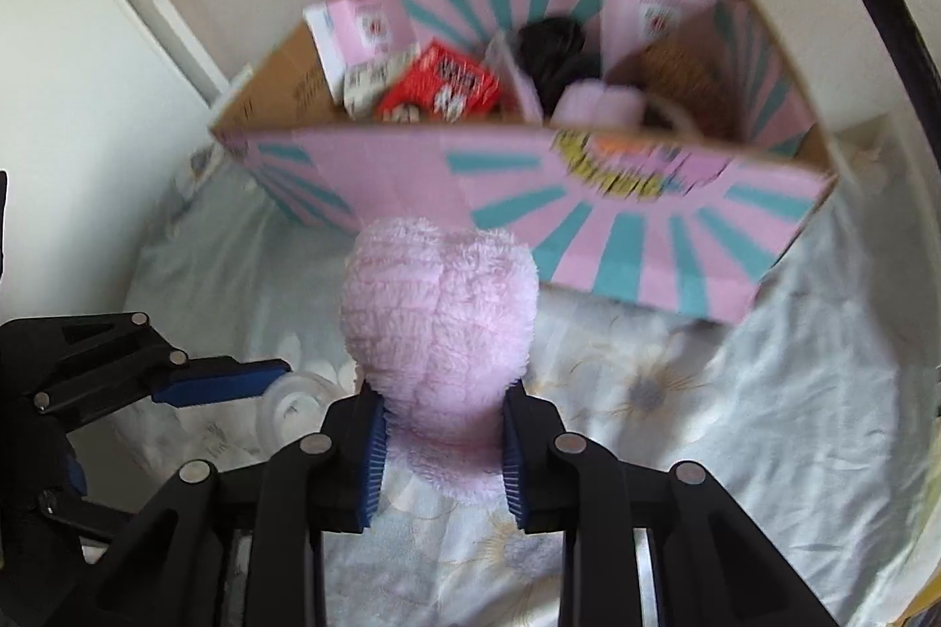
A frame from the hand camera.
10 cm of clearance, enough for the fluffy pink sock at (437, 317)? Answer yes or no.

yes

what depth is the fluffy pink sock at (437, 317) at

around 9.9 cm

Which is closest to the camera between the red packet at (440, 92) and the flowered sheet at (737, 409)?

the flowered sheet

